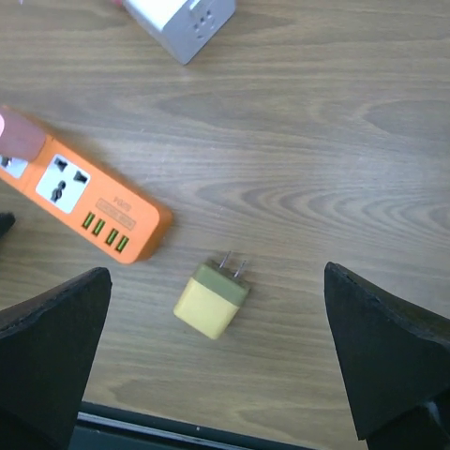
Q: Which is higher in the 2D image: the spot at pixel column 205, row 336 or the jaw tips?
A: The jaw tips are higher in the 2D image.
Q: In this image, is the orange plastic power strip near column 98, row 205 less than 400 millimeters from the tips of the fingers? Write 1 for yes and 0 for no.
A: 1
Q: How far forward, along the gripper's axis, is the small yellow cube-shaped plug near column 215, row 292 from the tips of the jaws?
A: Close to 52 millimeters.
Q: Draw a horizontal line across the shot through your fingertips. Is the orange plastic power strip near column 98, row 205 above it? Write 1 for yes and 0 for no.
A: 1.
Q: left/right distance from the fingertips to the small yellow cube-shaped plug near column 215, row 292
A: Maybe 4 millimeters to the left.
